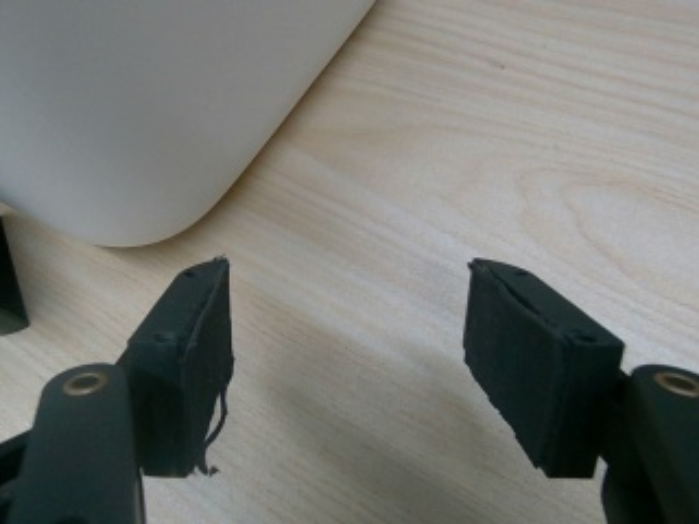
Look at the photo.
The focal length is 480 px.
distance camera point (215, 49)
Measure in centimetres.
about 10.8 cm

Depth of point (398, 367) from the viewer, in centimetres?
about 12.2 cm

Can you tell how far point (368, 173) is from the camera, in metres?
about 0.150 m

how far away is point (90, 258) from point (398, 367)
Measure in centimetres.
about 9.9 cm

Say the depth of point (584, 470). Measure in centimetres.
about 7.5 cm

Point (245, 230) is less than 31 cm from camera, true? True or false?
true

